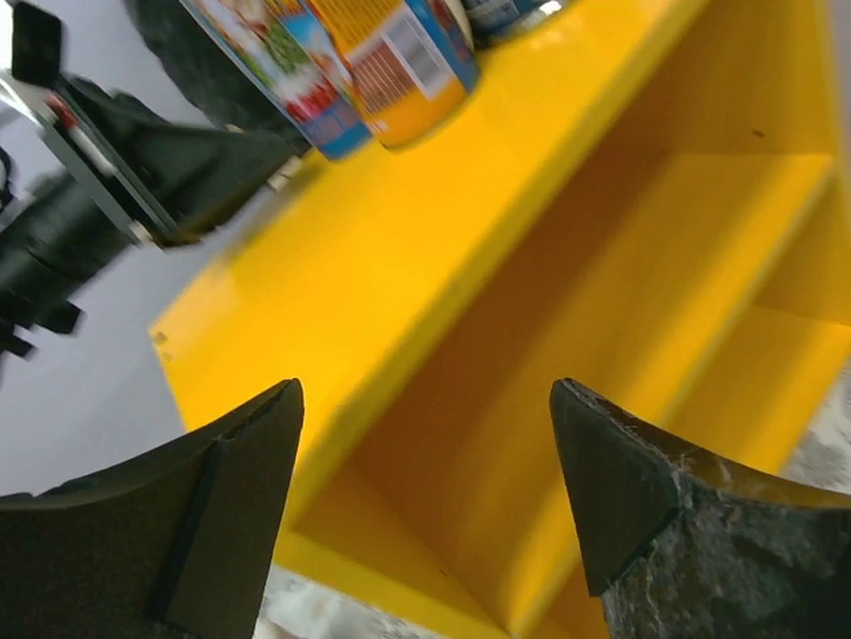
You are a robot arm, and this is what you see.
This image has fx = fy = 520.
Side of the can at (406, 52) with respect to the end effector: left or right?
left

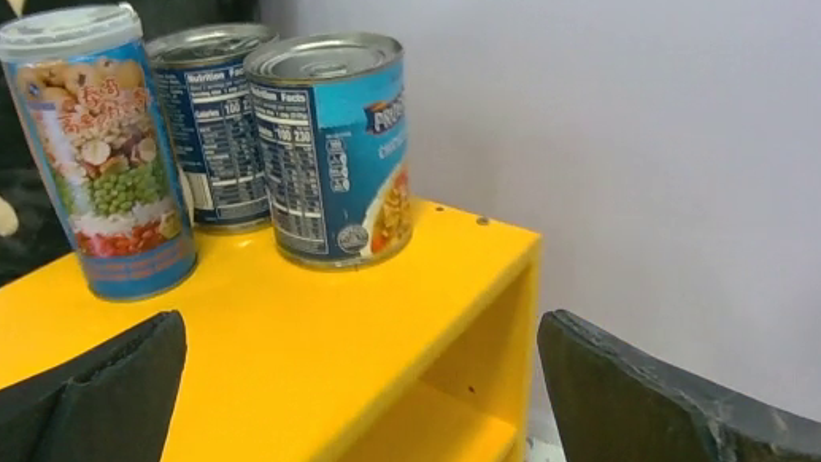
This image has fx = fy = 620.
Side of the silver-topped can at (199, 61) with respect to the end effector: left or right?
left

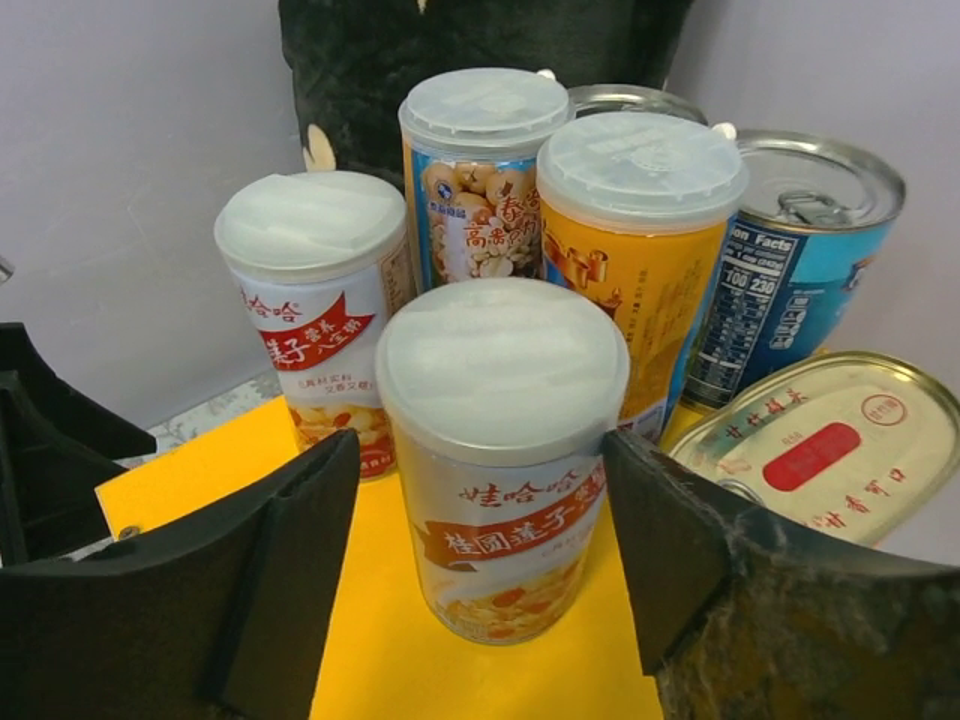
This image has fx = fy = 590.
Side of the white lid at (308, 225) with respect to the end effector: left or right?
left

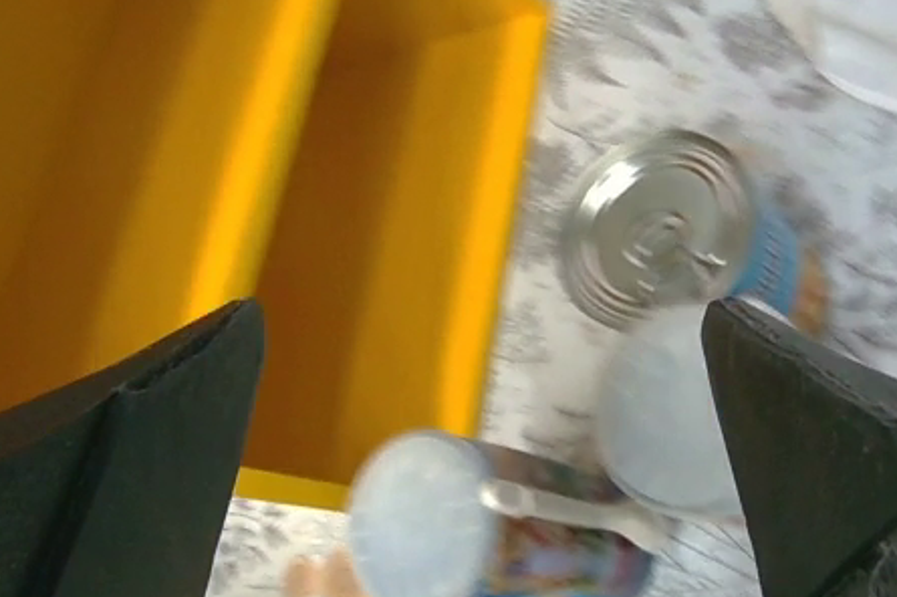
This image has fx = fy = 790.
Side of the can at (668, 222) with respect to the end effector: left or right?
right

